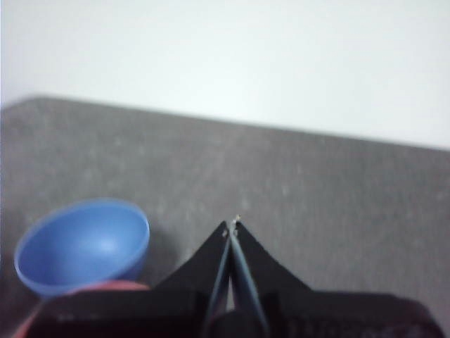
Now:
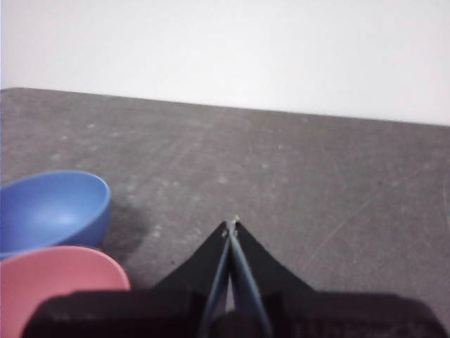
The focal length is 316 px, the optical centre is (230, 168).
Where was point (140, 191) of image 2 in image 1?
[169, 215]
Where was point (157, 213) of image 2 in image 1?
[186, 239]
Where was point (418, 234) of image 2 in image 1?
[431, 269]
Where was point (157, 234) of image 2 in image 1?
hidden
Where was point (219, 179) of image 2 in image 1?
[241, 204]
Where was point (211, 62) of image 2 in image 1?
[232, 80]
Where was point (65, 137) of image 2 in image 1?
[94, 154]
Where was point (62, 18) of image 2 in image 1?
[89, 33]
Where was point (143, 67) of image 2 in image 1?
[165, 83]
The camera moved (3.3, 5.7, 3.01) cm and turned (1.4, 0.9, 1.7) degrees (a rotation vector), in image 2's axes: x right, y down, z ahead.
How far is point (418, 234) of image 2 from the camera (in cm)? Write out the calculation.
Match in image 1: (431, 269)
Lens distortion: small
Without the rotation = (431, 269) rotated by (-1.4, -0.9, -1.7) degrees = (429, 271)
Disparity in y = 271 - 234 = 37 px
Pixels from centre = 271 - 168 = 103 px
Depth = (focal length · move down - pixels from centre · move ahead) / disparity = (316 · 5.7 - 103 · 3.01) / 37 = (1801.2 - 310.03) / 37 = 1491.17 / 37 = 40.3 cm
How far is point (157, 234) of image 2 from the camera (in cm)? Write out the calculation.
Match in image 1: hidden, so can't triangulate
Depth by eye ≈ 41.2 cm
